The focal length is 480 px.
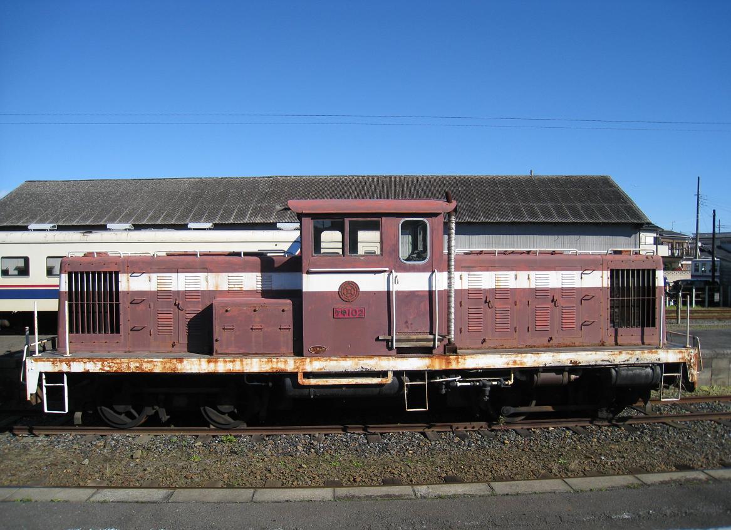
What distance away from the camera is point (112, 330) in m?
7.47

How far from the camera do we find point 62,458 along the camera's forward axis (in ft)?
21.0

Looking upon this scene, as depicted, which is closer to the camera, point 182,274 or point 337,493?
point 337,493

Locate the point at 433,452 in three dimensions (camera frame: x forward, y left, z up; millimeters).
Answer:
(6551, -922, -2547)

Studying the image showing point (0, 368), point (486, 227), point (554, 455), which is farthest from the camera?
point (486, 227)

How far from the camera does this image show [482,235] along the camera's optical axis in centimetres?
2497

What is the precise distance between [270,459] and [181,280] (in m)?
3.04

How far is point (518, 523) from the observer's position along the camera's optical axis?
4.53m

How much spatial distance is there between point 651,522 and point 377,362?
11.4 feet

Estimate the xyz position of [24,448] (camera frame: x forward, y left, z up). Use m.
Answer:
(6.78, 4.81, -2.59)

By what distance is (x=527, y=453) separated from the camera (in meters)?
6.43

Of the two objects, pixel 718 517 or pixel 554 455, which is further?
pixel 554 455

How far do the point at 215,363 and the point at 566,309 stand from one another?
540 centimetres

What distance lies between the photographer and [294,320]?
7.04 meters

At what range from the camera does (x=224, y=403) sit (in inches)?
287

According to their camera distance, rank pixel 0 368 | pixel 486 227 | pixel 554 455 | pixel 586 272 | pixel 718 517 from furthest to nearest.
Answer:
pixel 486 227, pixel 0 368, pixel 586 272, pixel 554 455, pixel 718 517

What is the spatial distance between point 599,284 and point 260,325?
530 centimetres

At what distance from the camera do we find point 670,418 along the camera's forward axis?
7816mm

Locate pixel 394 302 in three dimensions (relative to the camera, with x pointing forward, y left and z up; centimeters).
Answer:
(670, -40, -53)

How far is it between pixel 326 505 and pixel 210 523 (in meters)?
1.12

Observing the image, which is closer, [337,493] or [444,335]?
[337,493]

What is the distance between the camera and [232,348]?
6.98 metres

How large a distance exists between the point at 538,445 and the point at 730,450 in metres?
2.58
